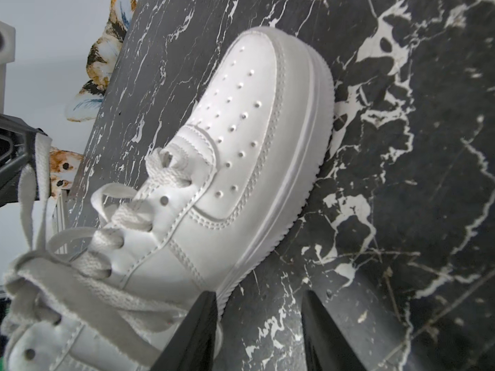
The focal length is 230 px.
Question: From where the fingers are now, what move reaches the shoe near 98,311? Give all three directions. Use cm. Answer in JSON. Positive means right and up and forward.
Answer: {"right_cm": -6.9, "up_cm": -0.7, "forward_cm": 0.0}

